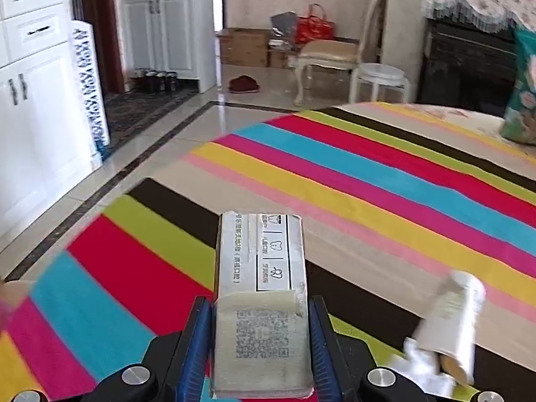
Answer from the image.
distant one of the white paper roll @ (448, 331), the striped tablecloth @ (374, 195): striped tablecloth
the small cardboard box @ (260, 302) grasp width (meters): 0.03
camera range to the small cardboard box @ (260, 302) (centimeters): 11
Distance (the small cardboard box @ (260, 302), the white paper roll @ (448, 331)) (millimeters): 198
